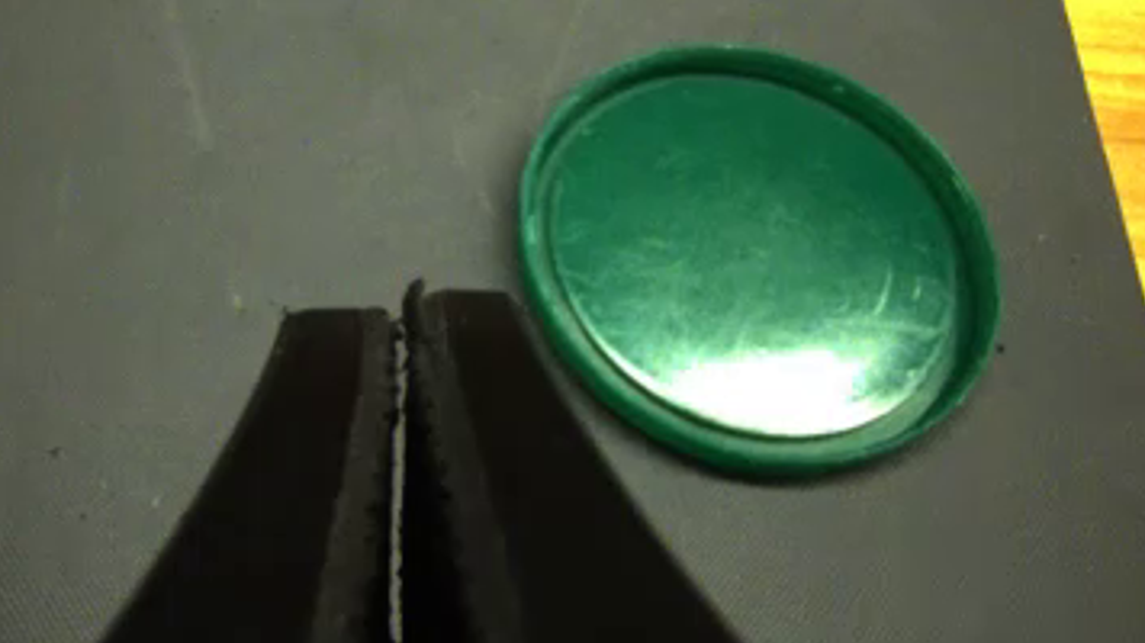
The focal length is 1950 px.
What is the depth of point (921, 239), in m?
0.30
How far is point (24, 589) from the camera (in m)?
0.26
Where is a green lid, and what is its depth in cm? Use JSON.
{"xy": [760, 242], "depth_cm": 30.1}
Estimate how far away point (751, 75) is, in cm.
32.1
